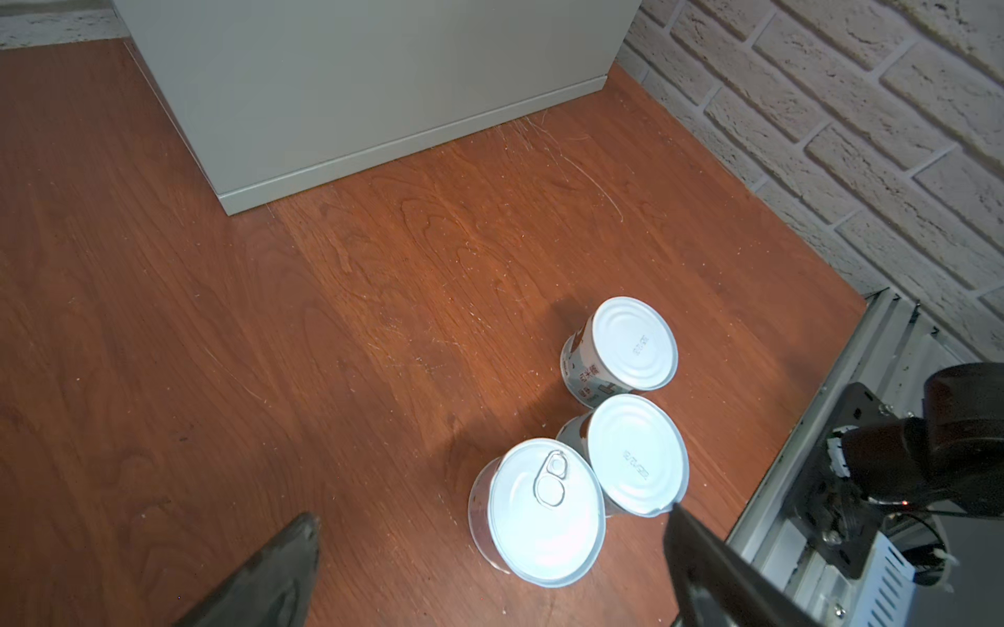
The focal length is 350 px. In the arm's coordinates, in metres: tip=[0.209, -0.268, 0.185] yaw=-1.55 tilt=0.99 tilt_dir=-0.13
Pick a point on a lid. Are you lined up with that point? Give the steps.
Lid: at (545, 499)
Spot straight below the gripper: (434, 535)
Error right in the image ≈ 0.061 m
Error up in the image ≈ 0.017 m
Image right, in the arm's axes = (cos(yaw), sin(yaw)) = (cos(-1.55), sin(-1.55)) = (0.021, -1.000)
Image up, in the arm's axes = (-sin(yaw), cos(yaw)) = (1.000, 0.021)
Move = error right · image right + error up · image up = 0.061 · (0.021, -1.000) + 0.017 · (1.000, 0.021) = (0.018, -0.061) m
Goal = tip + move = (0.209, -0.268) + (0.018, -0.061) = (0.227, -0.329) m
Distance to move = √(0.018² + (-0.061)²) = 0.064 m
Lined up (within 0.02 m)? 0.064 ≥ 0.02, so no
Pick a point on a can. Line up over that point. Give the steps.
Can: at (622, 356)
Spot straight below the gripper: (434, 535)
Error right in the image ≈ 0.131 m
Error up in the image ≈ 0.110 m
Image right, in the arm's axes = (cos(yaw), sin(yaw)) = (cos(-1.55), sin(-1.55)) = (0.021, -1.000)
Image up, in the arm's axes = (-sin(yaw), cos(yaw)) = (1.000, 0.021)
Move = error right · image right + error up · image up = 0.131 · (0.021, -1.000) + 0.110 · (1.000, 0.021) = (0.113, -0.129) m
Goal = tip + move = (0.209, -0.268) + (0.113, -0.129) = (0.322, -0.397) m
Distance to move = √(0.113² + (-0.129)²) = 0.171 m
Lined up before the move (within 0.02 m)? 0.171 ≥ 0.02, so no
